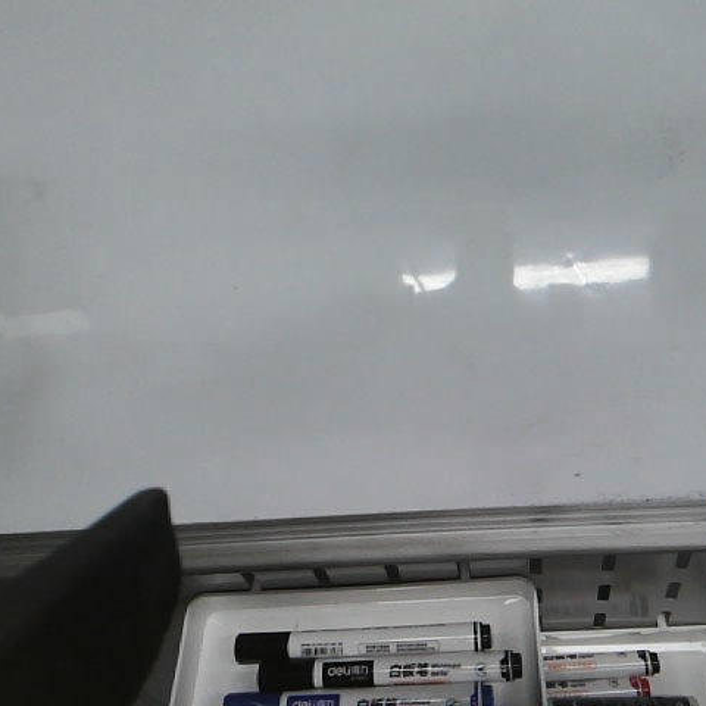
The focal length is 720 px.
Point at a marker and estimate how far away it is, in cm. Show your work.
Location: (458, 636)
Endpoints: (234, 648), (489, 635)
Span in pixels = √((489 − 234)² + (648 − 635)²) = 255 px
Physical span ≈ 14.5 cm
Distance from the camera = focal length × physical span ÷ span in pixels = 720 × 14.5 ÷ 255 = 40.9 cm
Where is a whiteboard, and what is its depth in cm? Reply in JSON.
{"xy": [340, 256], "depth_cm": 26.6}
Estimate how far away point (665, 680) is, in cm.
45.5
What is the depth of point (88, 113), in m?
0.26
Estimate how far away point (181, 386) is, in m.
0.28
